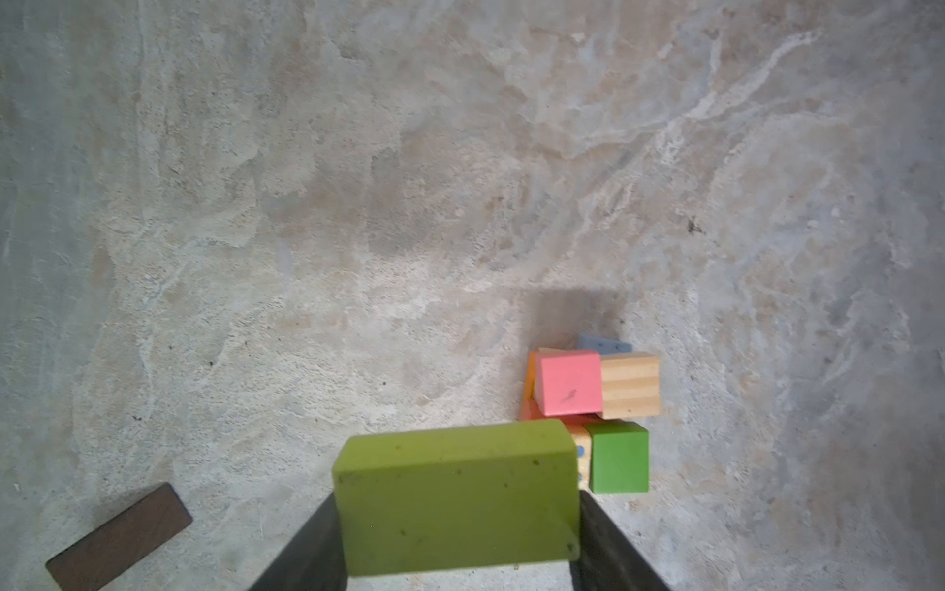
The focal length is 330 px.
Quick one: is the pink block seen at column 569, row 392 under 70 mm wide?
Yep.
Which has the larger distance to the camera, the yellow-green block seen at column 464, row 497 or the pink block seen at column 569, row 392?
pink block
